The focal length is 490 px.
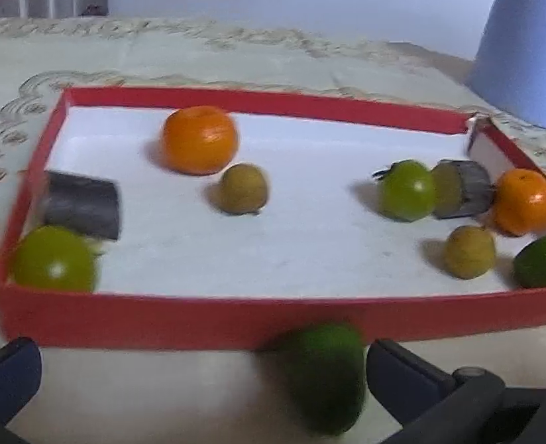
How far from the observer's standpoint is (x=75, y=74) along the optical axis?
41.1cm

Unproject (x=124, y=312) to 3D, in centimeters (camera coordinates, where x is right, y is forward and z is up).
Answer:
(-5.2, 16.6, -3.2)

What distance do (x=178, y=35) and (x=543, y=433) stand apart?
558 mm

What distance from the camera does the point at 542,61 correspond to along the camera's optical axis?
50.1 cm

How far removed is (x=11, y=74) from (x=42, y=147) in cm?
21.9

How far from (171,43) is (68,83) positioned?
15.8cm

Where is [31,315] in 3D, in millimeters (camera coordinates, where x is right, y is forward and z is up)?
(-86, 161, -34)

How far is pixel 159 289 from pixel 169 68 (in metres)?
0.303

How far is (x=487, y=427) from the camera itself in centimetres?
8.6

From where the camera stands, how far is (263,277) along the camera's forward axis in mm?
231

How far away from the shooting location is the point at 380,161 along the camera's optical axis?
1.145 feet

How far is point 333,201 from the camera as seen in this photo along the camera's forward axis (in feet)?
0.975

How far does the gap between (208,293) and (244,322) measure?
44 mm

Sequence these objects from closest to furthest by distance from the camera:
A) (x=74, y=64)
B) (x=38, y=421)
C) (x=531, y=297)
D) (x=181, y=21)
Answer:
(x=38, y=421) < (x=531, y=297) < (x=74, y=64) < (x=181, y=21)

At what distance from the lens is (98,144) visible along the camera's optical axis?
11.96 inches

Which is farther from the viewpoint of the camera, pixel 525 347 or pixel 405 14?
pixel 405 14

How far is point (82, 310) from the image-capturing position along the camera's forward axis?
16.2 centimetres

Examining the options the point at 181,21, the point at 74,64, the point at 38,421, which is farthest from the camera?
the point at 181,21

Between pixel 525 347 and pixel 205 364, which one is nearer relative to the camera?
pixel 205 364

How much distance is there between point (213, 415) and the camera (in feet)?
0.552

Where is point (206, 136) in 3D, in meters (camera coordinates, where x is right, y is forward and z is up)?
(-0.037, 0.276, 0.049)

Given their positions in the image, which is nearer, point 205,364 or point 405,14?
point 205,364

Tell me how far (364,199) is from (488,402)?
0.227 meters
